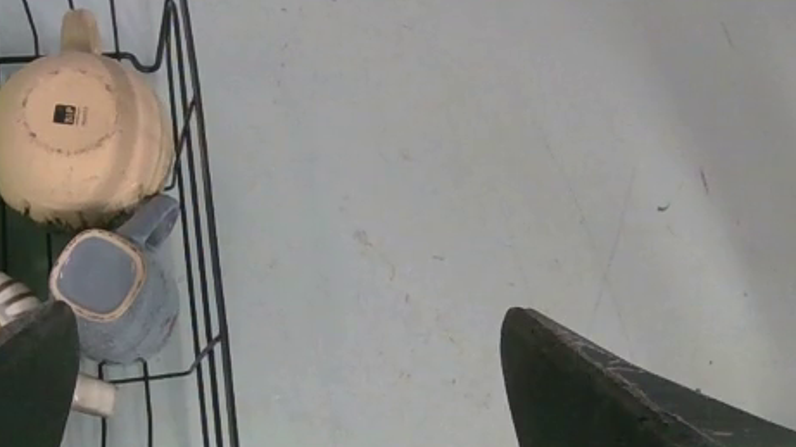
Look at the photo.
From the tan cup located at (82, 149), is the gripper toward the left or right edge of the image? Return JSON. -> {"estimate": "right"}
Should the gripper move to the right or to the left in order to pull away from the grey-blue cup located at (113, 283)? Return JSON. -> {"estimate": "right"}
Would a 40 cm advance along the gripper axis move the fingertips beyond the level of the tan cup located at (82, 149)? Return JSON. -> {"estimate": true}
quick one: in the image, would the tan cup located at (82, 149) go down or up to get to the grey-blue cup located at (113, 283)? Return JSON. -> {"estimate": "down"}
